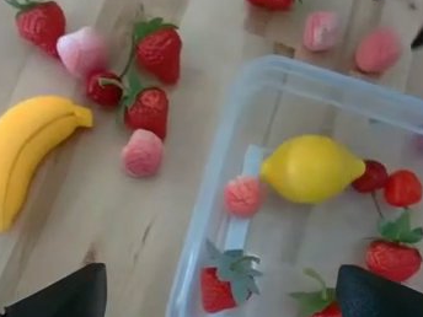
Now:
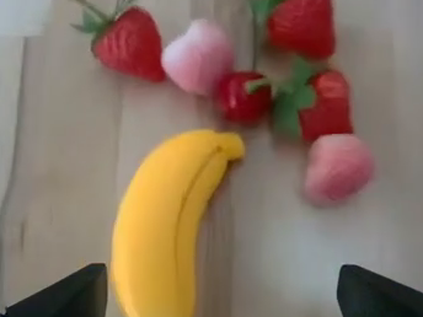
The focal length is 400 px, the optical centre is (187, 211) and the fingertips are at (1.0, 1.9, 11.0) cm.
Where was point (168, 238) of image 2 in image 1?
[11, 157]
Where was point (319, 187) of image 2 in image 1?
[123, 160]
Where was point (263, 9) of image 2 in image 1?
[136, 36]
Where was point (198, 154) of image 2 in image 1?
[54, 112]
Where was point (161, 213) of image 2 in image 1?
[13, 140]
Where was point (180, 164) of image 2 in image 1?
[39, 114]
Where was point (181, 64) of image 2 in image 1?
[67, 52]
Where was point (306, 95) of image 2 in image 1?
[133, 99]
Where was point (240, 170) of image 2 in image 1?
[88, 135]
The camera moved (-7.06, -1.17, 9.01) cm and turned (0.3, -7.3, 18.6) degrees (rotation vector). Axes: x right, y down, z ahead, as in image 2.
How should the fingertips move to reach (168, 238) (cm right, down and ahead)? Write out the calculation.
In image 1: (11, 157)
Lens distortion: small
With the camera's turn undone = (11, 157) rotated by (-0.3, 7.3, -18.6) degrees = (61, 210)
Shift in x = 61 - 168 = -107 px
Pixels from centre = 61 - 187 = -126 px
Depth = (focal length * move right - pixels from centre * move ahead) / shift = (400 * (-7.06) - (-126) * 9.01) / (-107) = (-2824 - (-1135.26)) / (-107) = -1688.74 / (-107) = 15.8 cm
Right of the camera = (x - centre x) * depth / focal length = (168 - 187) * 15.8 / 400 = -0.8 cm
Down from the camera = (y - centre y) * depth / focal length = (238 - 211) * 15.8 / 400 = 1.1 cm
Offset = (right, down, depth) - fingertips = (-0.8, 1.1, 15.8) - (1.0, 1.9, 11.0) = (-1.8, -0.8, 4.8) cm
Between the fingers? no
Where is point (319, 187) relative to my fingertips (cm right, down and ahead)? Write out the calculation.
In image 1: (123, 160)
Lens distortion: small
With the camera's turn undone = (123, 160) rotated by (-0.3, 7.3, -18.6) degrees = (161, 177)
Shift in x = 161 - 319 = -158 px
Pixels from centre = 161 - 187 = -26 px
Depth = (focal length * move right - pixels from centre * move ahead) / shift = (400 * (-7.06) - (-26) * 9.01) / (-158) = (-2824 - (-234.26)) / (-158) = -2589.74 / (-158) = 16.4 cm
Right of the camera = (x - centre x) * depth / focal length = (319 - 187) * 16.4 / 400 = 5.4 cm
Down from the camera = (y - centre y) * depth / focal length = (187 - 211) * 16.4 / 400 = -1.0 cm
Offset = (right, down, depth) - fingertips = (5.4, -1.0, 16.4) - (1.0, 1.9, 11.0) = (4.4, -2.9, 5.4) cm
Between the fingers? no
